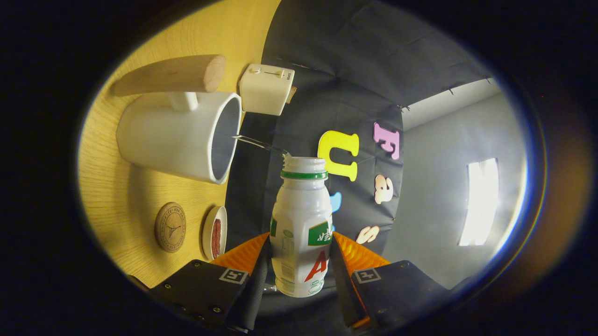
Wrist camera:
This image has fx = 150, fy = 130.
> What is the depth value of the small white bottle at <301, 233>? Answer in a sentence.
The depth at the small white bottle at <301, 233> is 101 millimetres.
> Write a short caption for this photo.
A gripper holds a white bottle in front of colourful letters and a white mug.
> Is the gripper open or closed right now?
It is partly closed, with its fingers on either side of the white bottle.
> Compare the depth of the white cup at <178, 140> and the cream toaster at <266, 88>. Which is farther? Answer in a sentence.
In terms of distance to the camera, between the white cup at <178, 140> and the cream toaster at <266, 88> the larger belongs to the cream toaster.
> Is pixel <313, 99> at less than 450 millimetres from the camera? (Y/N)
N
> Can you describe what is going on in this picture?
A gripper with black and orange fingers is around a white bottle with a green ring at its neck, seen through a round wide-angle lens. On a light wooden surface are a white mug, a wooden cylindrical piece, a round brown disc and a small pale dish with something red in it, with a cream toaster-like object nearby. Colourful letters lie on a black sheet behind the bottle, and a bright light shows against a grey area on the right.
